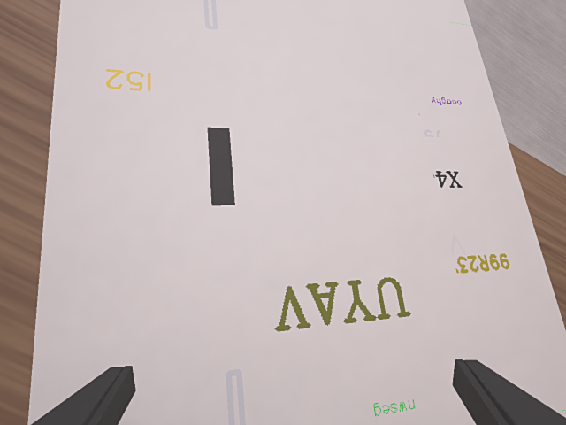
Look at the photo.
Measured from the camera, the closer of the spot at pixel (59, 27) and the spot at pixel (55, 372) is the spot at pixel (55, 372).
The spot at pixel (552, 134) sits 0.213 metres from the camera.
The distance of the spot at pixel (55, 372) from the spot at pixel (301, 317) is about 0.080 metres.
